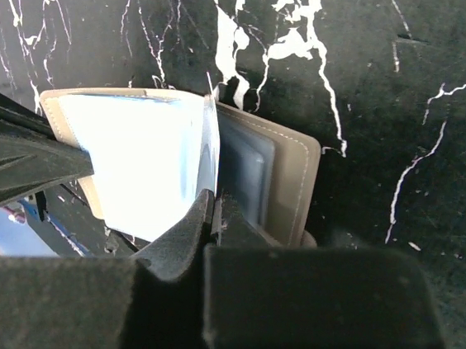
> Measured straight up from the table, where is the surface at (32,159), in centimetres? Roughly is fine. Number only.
6
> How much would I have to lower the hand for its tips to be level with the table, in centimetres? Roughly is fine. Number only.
3
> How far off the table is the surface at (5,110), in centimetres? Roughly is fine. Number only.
6
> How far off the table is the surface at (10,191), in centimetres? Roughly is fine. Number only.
7
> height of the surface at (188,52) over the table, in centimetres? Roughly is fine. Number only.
0
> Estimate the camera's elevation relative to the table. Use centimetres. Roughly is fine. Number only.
12
